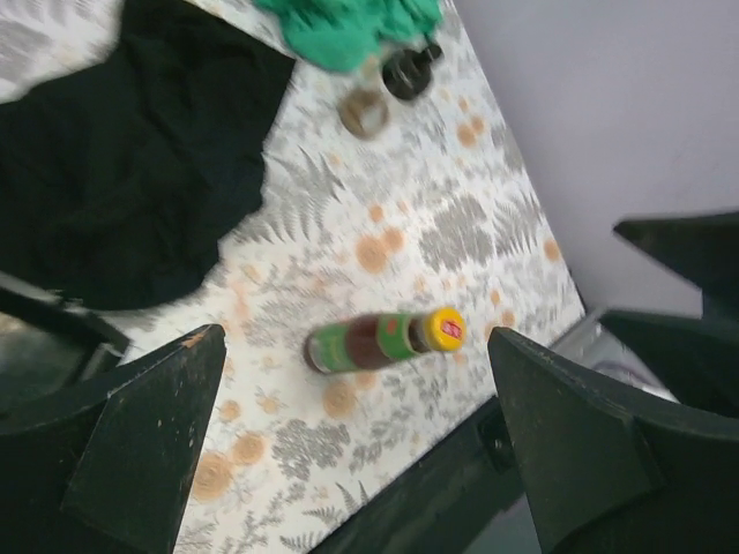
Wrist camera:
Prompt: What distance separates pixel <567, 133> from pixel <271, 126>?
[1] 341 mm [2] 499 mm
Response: 2

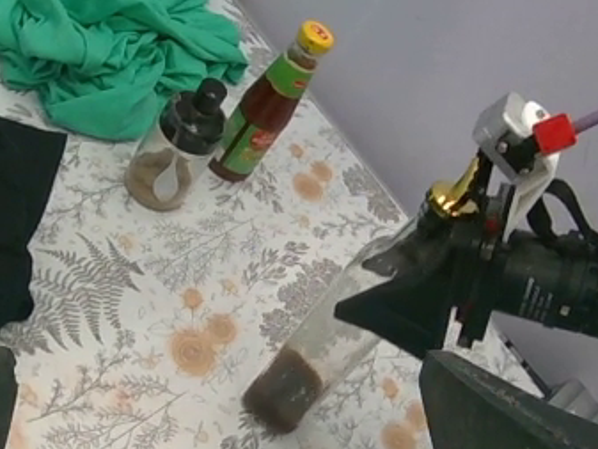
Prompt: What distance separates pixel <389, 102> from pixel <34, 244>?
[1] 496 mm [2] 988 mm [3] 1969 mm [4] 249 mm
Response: 1

